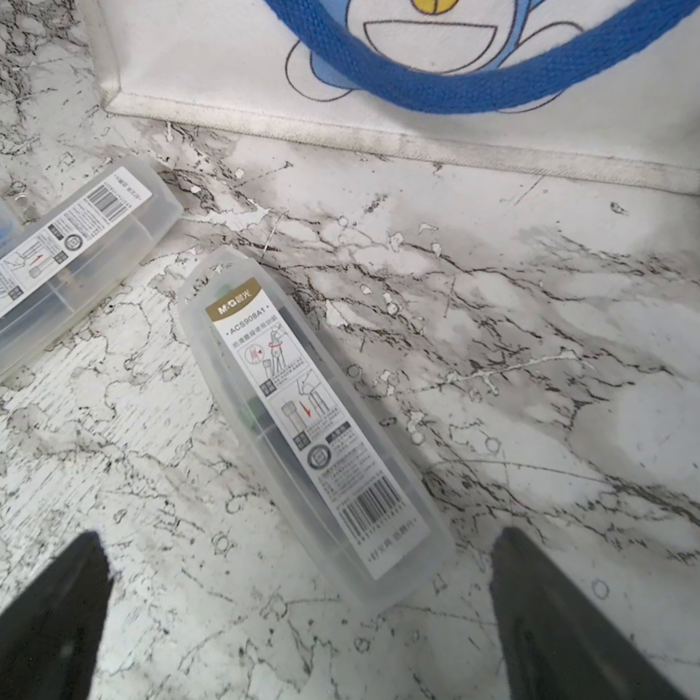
<question>Going by the photo, to move the canvas bag at (520, 17) to where the white label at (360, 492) is, would you go right or left?
[a] right
[b] left</question>
<answer>b</answer>
<question>Based on the photo, is the white label narrow enough to grip with fingers that open to 6 centimetres?
[a] Yes
[b] No</question>
<answer>a</answer>
<question>Vertically in the image, from the canvas bag at (520, 17) to the white label: up or down?
[a] down
[b] up</question>
<answer>a</answer>
